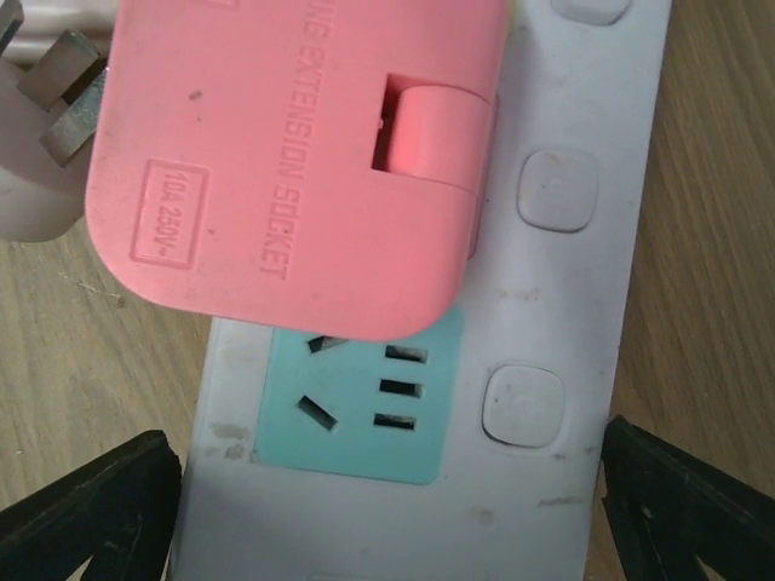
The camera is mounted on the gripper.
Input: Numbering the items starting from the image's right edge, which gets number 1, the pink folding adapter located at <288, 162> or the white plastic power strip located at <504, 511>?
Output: the white plastic power strip
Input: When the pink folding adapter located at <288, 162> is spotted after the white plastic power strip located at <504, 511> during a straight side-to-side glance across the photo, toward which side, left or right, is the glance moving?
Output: left
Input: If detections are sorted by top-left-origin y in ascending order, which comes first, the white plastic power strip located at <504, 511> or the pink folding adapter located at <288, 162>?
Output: the pink folding adapter
